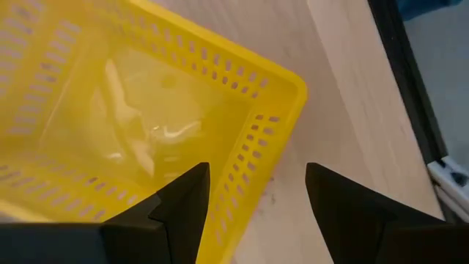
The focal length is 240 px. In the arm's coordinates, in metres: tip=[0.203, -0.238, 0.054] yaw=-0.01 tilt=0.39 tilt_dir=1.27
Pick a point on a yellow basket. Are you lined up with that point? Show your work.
Yellow basket: at (139, 98)
Where the gripper would land: (256, 174)
Gap right in the image ~ -0.068 m
Gap up in the image ~ 0.043 m
Image right, in the arm's axes = (cos(yaw), sin(yaw)) = (cos(-0.01), sin(-0.01)) = (1.000, -0.010)
Image up, in the arm's axes = (-sin(yaw), cos(yaw)) = (0.010, 1.000)
Move = gap right * image right + gap up * image up = -0.068 * (1.000, -0.010) + 0.043 * (0.010, 1.000) = (-0.068, 0.044) m
Target = tip + move = (0.203, -0.238) + (-0.068, 0.044) = (0.135, -0.194) m
Length of the move = sqrt((-0.068)**2 + 0.044**2) = 0.081 m
Lined up (within 0.02 m)? 0.081 >= 0.02, so no
